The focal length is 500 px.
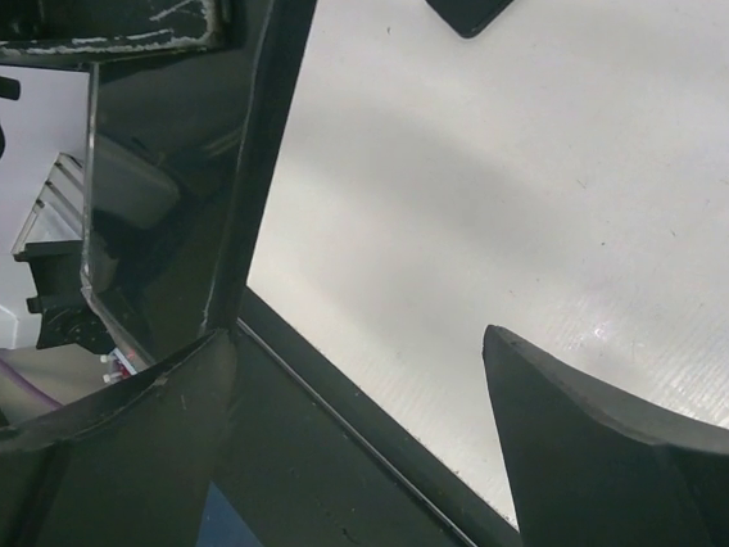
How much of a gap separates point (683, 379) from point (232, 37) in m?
0.33

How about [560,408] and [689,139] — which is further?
[689,139]

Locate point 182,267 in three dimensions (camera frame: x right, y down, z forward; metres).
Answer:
(-0.055, -0.002, 0.150)

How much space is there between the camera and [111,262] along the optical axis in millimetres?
173

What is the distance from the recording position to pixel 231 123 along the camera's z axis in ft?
0.41

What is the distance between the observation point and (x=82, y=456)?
6.9cm

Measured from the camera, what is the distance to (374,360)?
1.349 ft

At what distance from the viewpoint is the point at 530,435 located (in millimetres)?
108

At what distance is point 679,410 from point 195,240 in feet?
1.02

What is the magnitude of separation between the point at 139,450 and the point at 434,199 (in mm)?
346

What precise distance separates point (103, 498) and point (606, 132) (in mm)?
374

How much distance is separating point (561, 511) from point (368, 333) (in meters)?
0.33

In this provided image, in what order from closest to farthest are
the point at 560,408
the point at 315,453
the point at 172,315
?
1. the point at 560,408
2. the point at 172,315
3. the point at 315,453

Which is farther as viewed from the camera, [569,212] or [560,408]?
[569,212]

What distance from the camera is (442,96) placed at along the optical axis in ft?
1.36

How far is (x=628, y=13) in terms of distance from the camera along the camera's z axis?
358mm

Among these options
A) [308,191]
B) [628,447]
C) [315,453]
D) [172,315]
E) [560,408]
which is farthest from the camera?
[308,191]

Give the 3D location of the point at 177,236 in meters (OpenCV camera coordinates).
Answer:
(-0.056, -0.011, 0.149)

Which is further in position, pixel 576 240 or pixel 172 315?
pixel 576 240

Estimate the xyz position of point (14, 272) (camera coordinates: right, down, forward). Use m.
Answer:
(-0.269, 0.000, 0.380)

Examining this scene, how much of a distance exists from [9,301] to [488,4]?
17.07 inches

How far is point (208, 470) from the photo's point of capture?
4.92 inches

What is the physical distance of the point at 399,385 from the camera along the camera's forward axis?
398 millimetres
